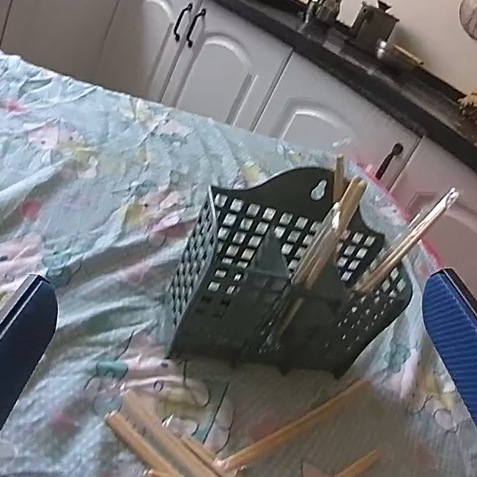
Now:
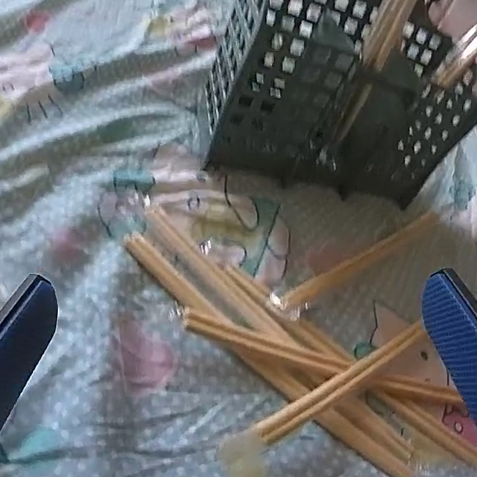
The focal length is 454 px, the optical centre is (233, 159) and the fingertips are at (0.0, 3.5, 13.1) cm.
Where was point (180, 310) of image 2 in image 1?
[146, 470]
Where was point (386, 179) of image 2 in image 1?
[321, 357]
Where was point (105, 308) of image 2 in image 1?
[91, 468]
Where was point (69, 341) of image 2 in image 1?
out of view
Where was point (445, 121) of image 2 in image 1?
[371, 314]
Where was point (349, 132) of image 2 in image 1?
[287, 327]
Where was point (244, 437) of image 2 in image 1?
out of view
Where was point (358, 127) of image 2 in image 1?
[294, 324]
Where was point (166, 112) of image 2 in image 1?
[138, 304]
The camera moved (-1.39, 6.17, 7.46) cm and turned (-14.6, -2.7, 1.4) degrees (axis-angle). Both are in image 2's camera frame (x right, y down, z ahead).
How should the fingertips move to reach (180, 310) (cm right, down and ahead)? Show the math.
Match in image 1: (146, 470)
Lens distortion: too large to triangulate
Depth ~ 20.7 cm
Right of the camera ~ -2.5 cm
Down from the camera ~ 7.2 cm
Offset = (right, down, depth) - fingertips = (-2.5, 7.2, 20.7) - (0.0, 3.5, 13.1) = (-2.5, 3.7, 7.6) cm
Is that point where the fingertips would close? no
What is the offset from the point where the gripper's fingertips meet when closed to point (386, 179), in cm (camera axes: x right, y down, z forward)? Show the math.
Match in image 1: (321, 357)
Lens distortion: too large to triangulate
Depth ~ 32.4 cm
Right of the camera ~ 11.4 cm
Down from the camera ~ 1.5 cm
Offset = (right, down, depth) - fingertips = (11.4, 1.5, 32.4) - (0.0, 3.5, 13.1) = (11.4, -2.0, 19.3) cm
Is that point where the fingertips would close? no
